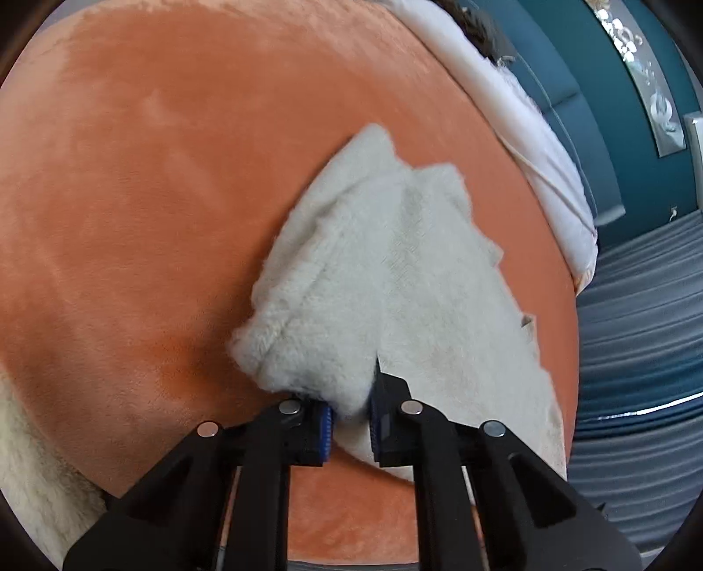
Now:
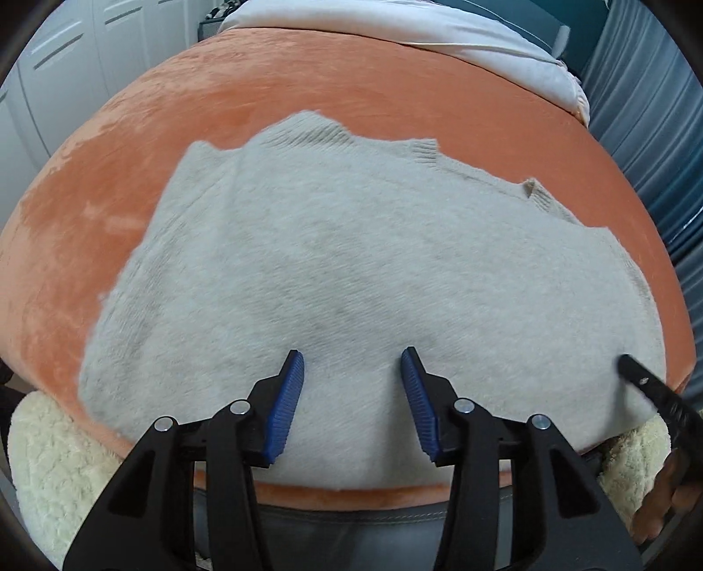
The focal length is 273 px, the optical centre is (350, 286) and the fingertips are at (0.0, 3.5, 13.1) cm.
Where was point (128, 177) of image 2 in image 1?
[227, 104]
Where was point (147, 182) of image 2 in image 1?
[247, 136]
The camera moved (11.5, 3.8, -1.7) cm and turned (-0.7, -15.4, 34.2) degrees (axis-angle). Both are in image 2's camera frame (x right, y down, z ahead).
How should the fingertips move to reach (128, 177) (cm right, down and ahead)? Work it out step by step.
In image 1: (227, 104)
Lens distortion: too large to triangulate
Depth ≈ 18.2 cm
Right of the camera ≈ -21.4 cm
Down from the camera ≈ -10.5 cm
From the fingertips = (right, down, depth) - fingertips = (-21.4, -10.5, 18.2) - (0.0, 3.5, 13.1) = (-21.4, -14.0, 5.1) cm
Between the fingers? no
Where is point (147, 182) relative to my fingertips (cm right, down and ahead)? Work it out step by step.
In image 1: (247, 136)
Lens distortion: too large to triangulate
Depth ≈ 18.2 cm
Right of the camera ≈ -18.3 cm
Down from the camera ≈ -9.4 cm
From the fingertips = (right, down, depth) - fingertips = (-18.3, -9.4, 18.2) - (0.0, 3.5, 13.1) = (-18.3, -12.9, 5.1) cm
Between the fingers? no
